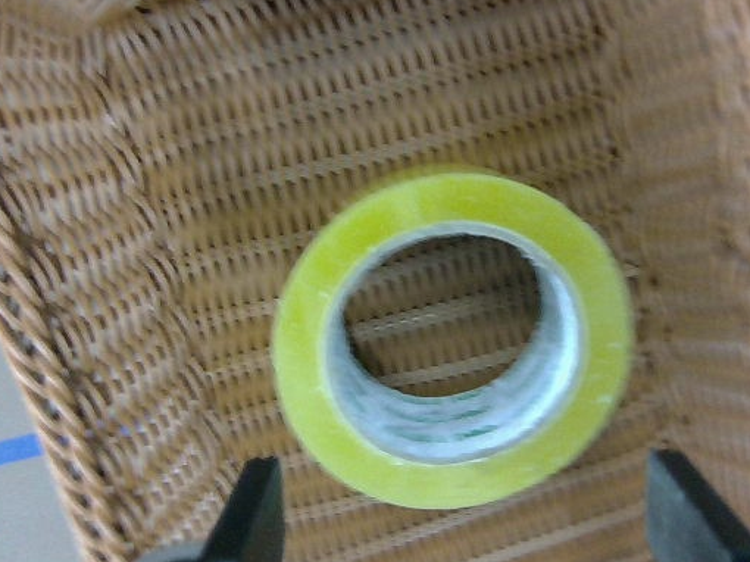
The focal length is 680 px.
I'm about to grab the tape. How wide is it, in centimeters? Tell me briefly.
About 10.8cm across.
